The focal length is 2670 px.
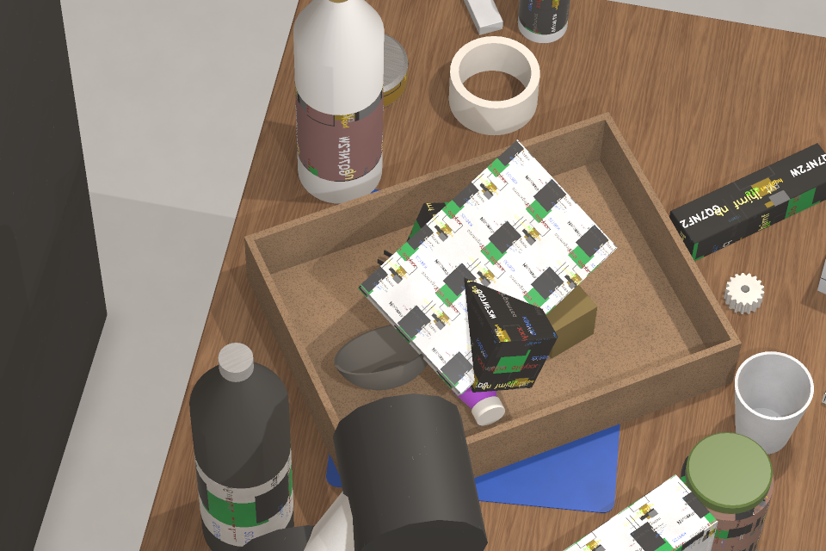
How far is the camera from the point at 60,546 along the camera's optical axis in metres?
3.527

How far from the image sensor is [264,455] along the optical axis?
93.11 inches

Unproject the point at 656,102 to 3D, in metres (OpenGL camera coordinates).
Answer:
(0.259, 0.184, -2.838)

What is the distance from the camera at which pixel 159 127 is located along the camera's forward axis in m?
3.896

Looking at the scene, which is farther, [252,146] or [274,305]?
[252,146]

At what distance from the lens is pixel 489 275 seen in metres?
2.565

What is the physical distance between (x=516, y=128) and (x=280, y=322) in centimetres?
36.8

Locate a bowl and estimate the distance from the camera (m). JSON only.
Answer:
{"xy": [379, 360], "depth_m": 2.654}

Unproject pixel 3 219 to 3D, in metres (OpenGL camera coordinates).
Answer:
(-0.468, 0.064, -3.055)

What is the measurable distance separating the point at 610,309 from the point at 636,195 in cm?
12.2

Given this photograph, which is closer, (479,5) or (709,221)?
(709,221)

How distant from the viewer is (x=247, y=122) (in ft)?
12.806

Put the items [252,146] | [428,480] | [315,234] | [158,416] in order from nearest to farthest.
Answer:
[428,480] → [315,234] → [158,416] → [252,146]

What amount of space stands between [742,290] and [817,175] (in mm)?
150

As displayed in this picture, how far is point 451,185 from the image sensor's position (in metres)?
2.713

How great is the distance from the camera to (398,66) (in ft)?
9.230

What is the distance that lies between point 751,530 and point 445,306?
360 millimetres

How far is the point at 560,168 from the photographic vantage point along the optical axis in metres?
2.773

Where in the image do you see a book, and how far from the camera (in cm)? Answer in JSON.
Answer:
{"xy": [489, 248], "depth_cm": 256.7}
